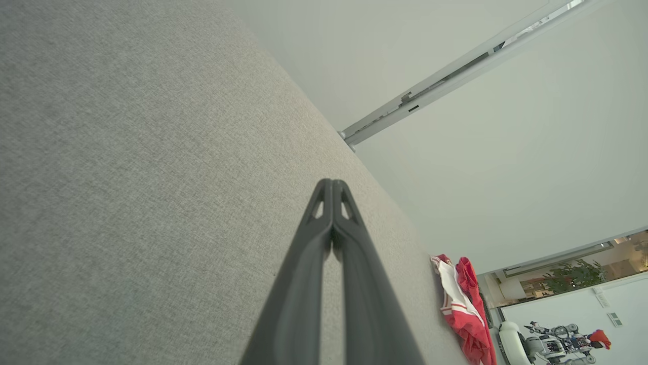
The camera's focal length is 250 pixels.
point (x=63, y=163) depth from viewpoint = 13.3 cm
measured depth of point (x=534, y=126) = 77.8 cm
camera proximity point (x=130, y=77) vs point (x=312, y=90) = Point (x=130, y=77)
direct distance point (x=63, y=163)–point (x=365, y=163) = 87.9 cm
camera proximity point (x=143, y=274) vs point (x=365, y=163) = Point (x=143, y=274)
